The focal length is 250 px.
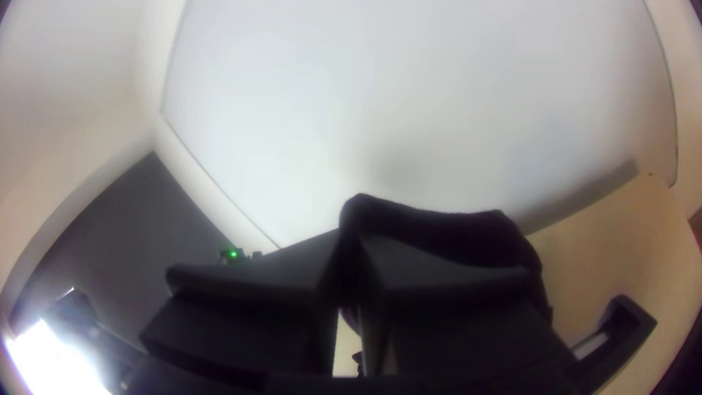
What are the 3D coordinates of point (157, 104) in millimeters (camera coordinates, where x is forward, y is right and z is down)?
(1086, -1108, -359)

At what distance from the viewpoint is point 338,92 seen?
0.654 m

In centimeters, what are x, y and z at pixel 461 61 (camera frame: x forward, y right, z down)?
(48.4, 24.4, -23.5)

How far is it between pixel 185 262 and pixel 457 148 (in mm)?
1855

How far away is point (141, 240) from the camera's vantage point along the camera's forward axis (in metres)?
1.244

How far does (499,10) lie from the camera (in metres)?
0.381

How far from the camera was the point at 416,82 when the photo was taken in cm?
55.7

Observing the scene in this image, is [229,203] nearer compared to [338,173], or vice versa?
[338,173]

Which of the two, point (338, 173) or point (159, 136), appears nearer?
point (338, 173)

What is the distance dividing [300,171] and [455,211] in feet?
1.816

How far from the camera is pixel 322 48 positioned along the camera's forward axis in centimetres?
59.2

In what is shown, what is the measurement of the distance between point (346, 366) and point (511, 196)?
2.136 feet

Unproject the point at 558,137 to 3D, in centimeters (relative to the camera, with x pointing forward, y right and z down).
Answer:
(47.1, 52.1, -7.6)

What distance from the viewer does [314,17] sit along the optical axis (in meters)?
0.546

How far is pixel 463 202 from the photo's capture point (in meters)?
0.700

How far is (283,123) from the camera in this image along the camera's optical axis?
0.799 meters

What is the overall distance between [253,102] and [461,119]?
0.653m

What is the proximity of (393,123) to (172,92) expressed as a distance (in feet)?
3.490

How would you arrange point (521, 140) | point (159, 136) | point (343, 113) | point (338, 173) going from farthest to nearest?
1. point (159, 136)
2. point (338, 173)
3. point (343, 113)
4. point (521, 140)

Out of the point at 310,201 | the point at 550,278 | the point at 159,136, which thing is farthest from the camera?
the point at 159,136

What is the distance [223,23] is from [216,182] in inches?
34.94

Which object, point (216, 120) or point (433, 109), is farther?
point (216, 120)

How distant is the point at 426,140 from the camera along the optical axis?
2.089 ft
